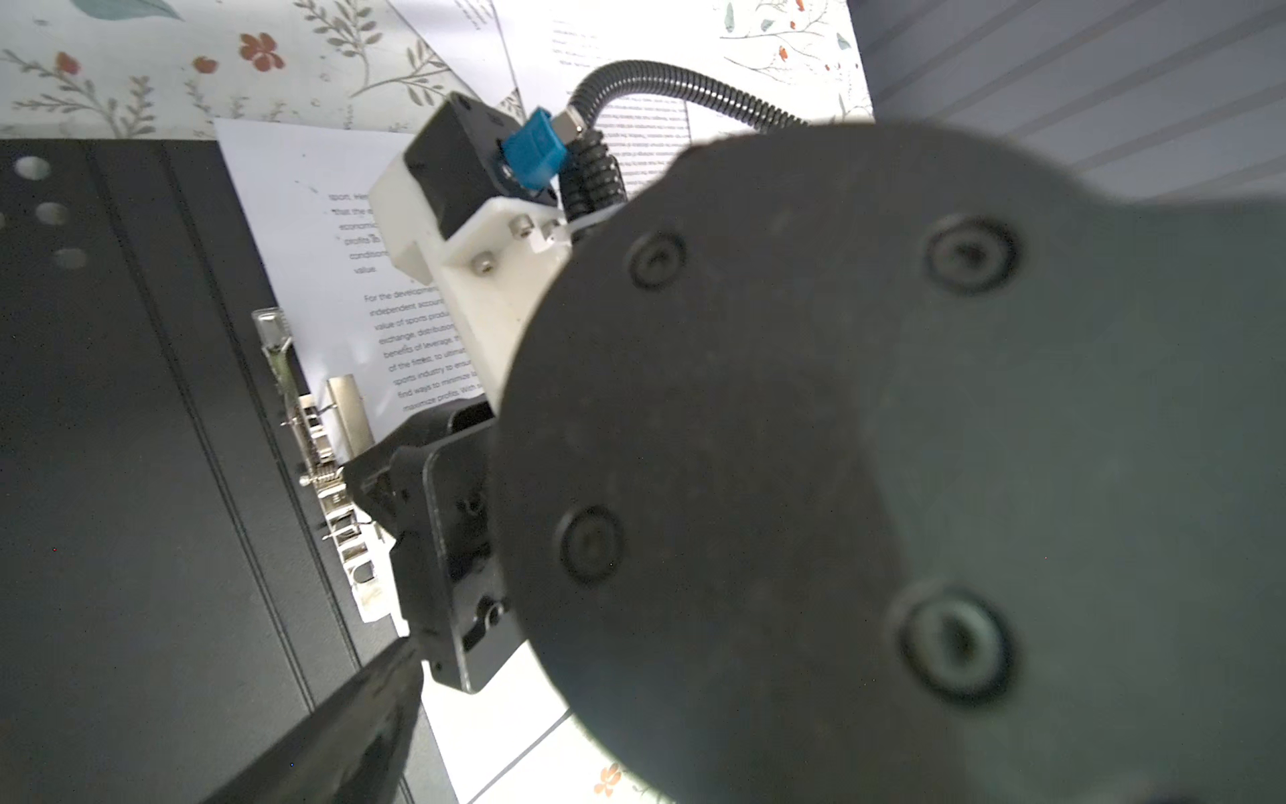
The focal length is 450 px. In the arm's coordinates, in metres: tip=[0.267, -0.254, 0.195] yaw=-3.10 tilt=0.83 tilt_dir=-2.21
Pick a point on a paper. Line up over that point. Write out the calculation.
Paper: at (462, 37)
Going straight down, the gripper lands at: (446, 548)
Error right in the picture ≈ -0.010 m, ignoring height (the point only appears right of the landing spot because of the viewpoint)
Error up in the picture ≈ 0.274 m
Picture right, in the arm's axes = (cos(yaw), sin(yaw)) = (cos(-3.10), sin(-3.10)) = (-0.999, -0.042)
Picture up, in the arm's axes = (-sin(yaw), cos(yaw)) = (0.042, -0.999)
Move = error right · picture right + error up · picture up = -0.010 · (-0.999, -0.042) + 0.274 · (0.042, -0.999) = (0.021, -0.273) m
New position = tip + move = (0.267, -0.254) + (0.021, -0.273) = (0.288, -0.527) m
Distance to move = √(0.021² + (-0.273)²) = 0.274 m
Lined up before the move (within 0.02 m)? 0.274 ≥ 0.02, so no
